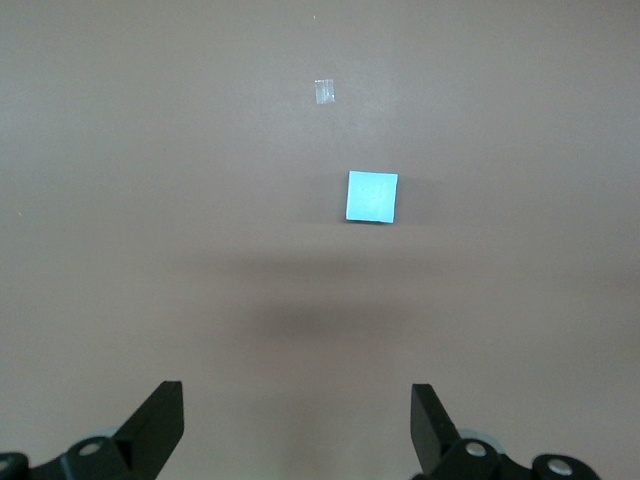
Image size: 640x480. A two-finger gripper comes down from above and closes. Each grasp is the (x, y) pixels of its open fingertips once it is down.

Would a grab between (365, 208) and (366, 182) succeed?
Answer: No

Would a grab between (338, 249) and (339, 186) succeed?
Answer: No

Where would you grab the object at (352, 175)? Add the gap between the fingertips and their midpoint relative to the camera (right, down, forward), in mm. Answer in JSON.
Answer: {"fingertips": [[339, 193], [399, 197]], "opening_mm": 82, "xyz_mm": [64, -67, 533]}

